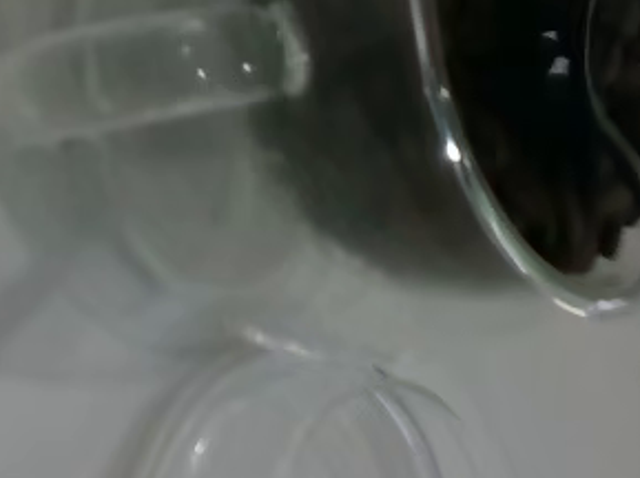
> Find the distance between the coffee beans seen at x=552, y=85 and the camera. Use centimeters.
Approximately 21.2 centimeters.
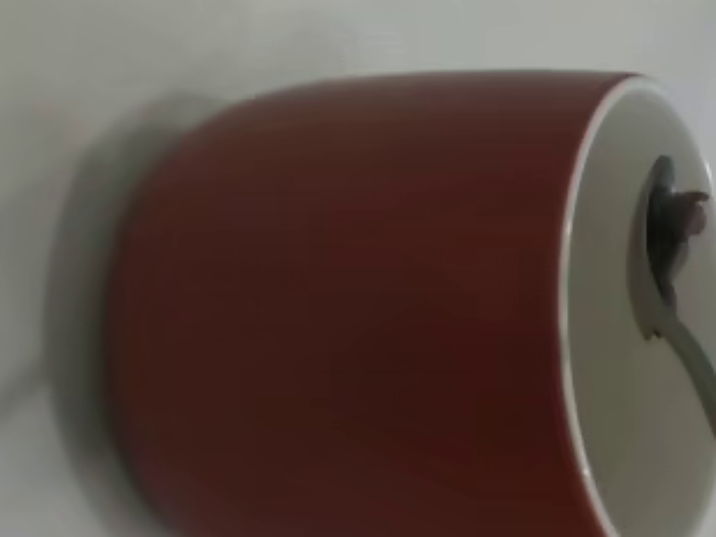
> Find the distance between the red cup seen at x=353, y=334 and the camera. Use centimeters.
Approximately 21.6 centimeters.
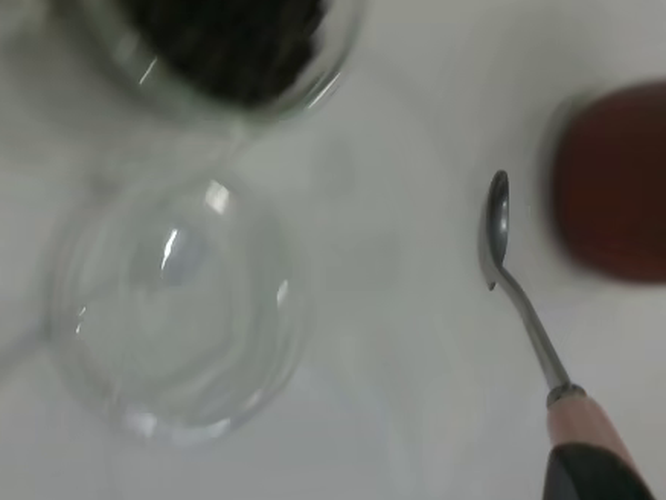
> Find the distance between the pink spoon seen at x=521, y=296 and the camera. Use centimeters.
Approximately 43.7 centimeters.
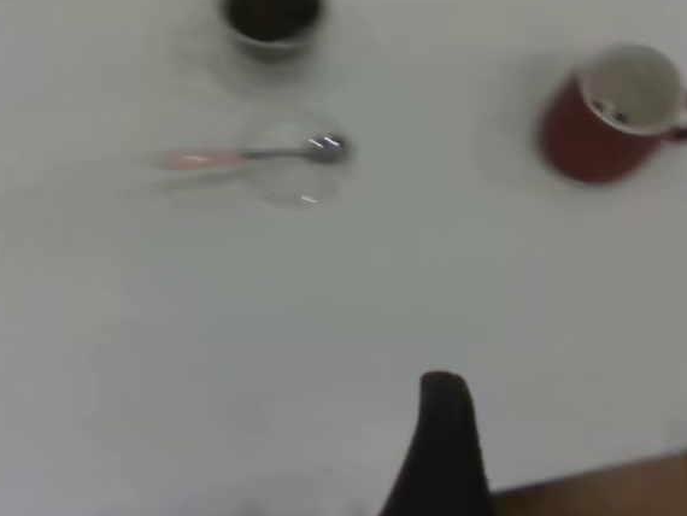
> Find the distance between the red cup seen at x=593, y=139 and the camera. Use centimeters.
Approximately 53.6 centimeters.
